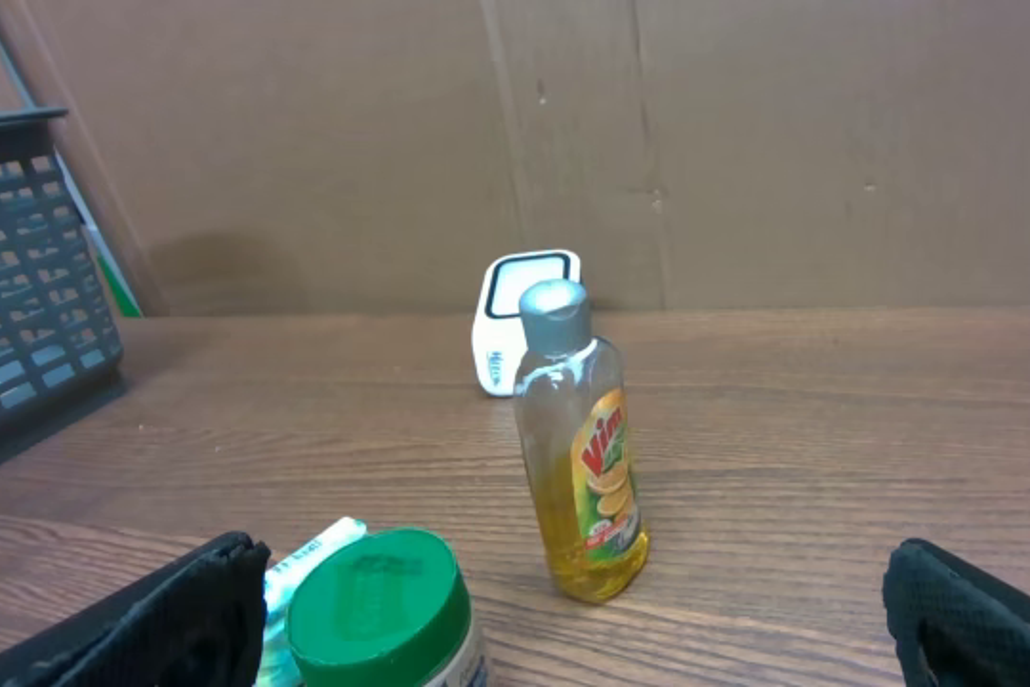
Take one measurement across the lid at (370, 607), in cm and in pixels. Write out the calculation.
Actual size ≈ 6.8 cm
Edge pixels: (288, 607), (470, 607)
Apparent size = 470 − 288 = 182 px
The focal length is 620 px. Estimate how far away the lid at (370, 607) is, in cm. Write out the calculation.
Depth = focal length × actual size / apparent size = 620 × 6.8 / 182 = 23.2 cm
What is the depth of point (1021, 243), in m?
0.52
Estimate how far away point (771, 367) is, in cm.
50.9
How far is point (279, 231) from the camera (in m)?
0.79
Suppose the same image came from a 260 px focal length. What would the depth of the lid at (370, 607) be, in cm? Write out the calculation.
Depth = focal length × actual size / apparent size = 260 × 6.8 / 182 = 9.7 cm
